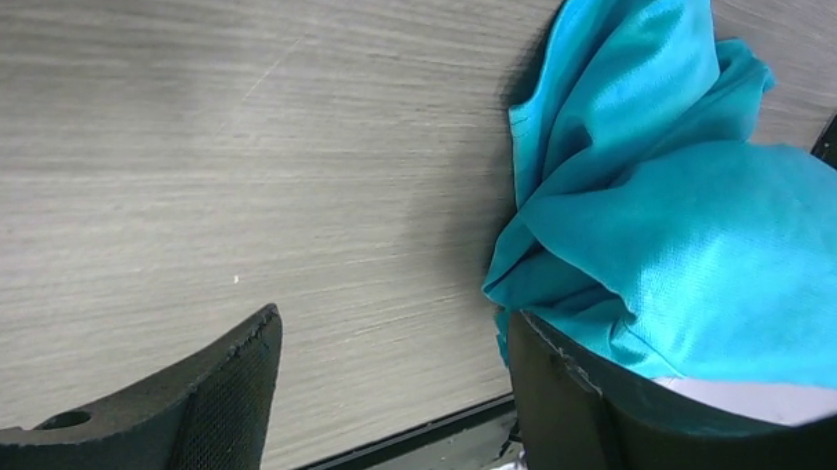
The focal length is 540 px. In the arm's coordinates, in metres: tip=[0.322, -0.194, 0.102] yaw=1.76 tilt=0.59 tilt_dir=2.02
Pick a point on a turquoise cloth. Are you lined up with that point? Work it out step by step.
Turquoise cloth: pixel (677, 246)
Going straight down, the gripper lands at: (272, 165)
Error right in the image ≈ 0.143 m
Error up in the image ≈ -0.041 m
Image right, in the arm's axes = (cos(yaw), sin(yaw)) = (cos(1.76), sin(1.76)) = (-0.188, 0.982)
Image up, in the arm's axes = (-sin(yaw), cos(yaw)) = (-0.982, -0.188)
Move = error right · image right + error up · image up = 0.143 · (-0.188, 0.982) + (-0.041) · (-0.982, -0.188) = (0.013, 0.148) m
New position = tip + move = (0.322, -0.194) + (0.013, 0.148) = (0.335, -0.046) m
Length of the move = √(0.013² + 0.148²) = 0.149 m
Lined up (within 0.02 m)? 0.149 ≥ 0.02, so no
